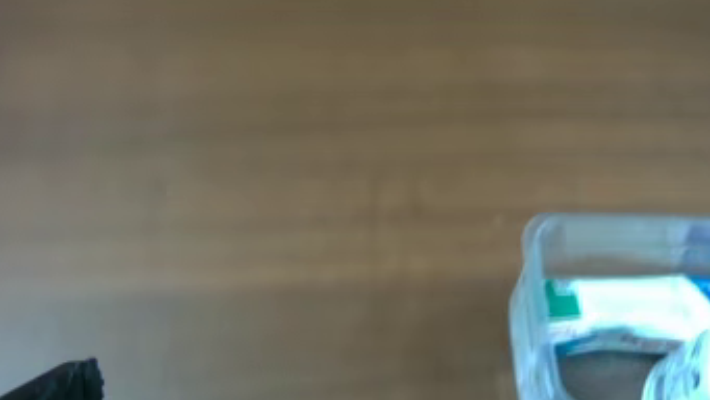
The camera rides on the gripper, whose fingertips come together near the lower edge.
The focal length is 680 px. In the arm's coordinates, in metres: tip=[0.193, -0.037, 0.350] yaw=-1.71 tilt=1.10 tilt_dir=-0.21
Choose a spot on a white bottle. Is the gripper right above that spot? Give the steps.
White bottle: pixel (708, 373)
Going straight down, the gripper lands: below the image
Gap right in the image ≈ 0.199 m
Gap up in the image ≈ 0.104 m
Image right, in the arm's axes = (cos(yaw), sin(yaw)) = (cos(-1.71), sin(-1.71)) = (-0.139, -0.990)
Image up, in the arm's axes = (-sin(yaw), cos(yaw)) = (0.990, -0.139)
Move = gap right · image right + gap up · image up = 0.199 · (-0.139, -0.990) + 0.104 · (0.990, -0.139) = (0.075, -0.211) m
Target = tip + move = (0.193, -0.037) + (0.075, -0.211) = (0.268, -0.248) m
Distance to move = √(0.075² + (-0.211)²) = 0.224 m
Lined up (within 0.02 m)? 0.224 ≥ 0.02, so no
